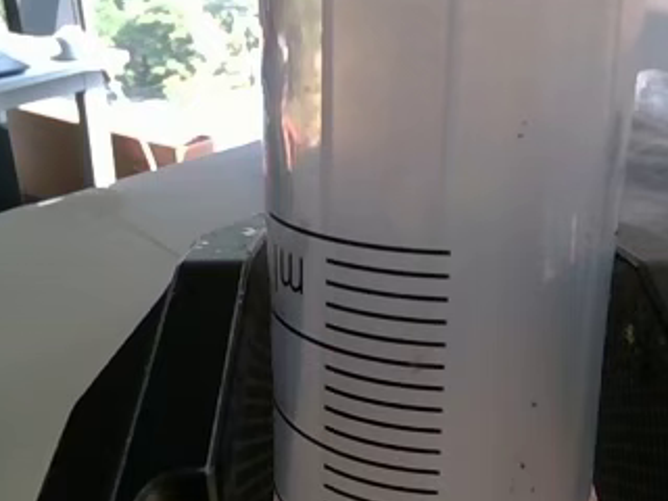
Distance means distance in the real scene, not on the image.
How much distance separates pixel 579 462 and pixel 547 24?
4.3 centimetres

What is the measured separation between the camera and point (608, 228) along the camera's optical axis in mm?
78

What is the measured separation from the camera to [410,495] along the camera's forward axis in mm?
80

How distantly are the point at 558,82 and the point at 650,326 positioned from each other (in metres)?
0.02

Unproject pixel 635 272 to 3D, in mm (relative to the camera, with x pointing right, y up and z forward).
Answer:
(28, -2, 78)

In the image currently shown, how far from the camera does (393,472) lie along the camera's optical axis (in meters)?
0.08

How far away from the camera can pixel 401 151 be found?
0.232ft

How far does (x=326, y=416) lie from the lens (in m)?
0.08

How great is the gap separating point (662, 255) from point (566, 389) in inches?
0.64

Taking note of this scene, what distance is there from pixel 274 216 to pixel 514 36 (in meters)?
0.03

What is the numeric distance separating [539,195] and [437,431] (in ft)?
0.08

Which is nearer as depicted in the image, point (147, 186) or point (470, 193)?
point (470, 193)

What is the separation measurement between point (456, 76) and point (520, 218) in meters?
0.01

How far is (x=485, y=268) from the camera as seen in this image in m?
0.07

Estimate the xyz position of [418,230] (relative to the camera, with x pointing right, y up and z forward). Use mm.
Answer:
(7, 2, 72)

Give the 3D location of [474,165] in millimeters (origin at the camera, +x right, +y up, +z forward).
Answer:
(12, 7, 70)

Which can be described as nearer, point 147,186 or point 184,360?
point 184,360

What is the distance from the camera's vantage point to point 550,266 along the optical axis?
0.07 m

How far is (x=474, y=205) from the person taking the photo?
0.07 meters

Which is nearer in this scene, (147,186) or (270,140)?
(270,140)

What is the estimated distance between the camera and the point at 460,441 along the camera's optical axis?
0.08 metres
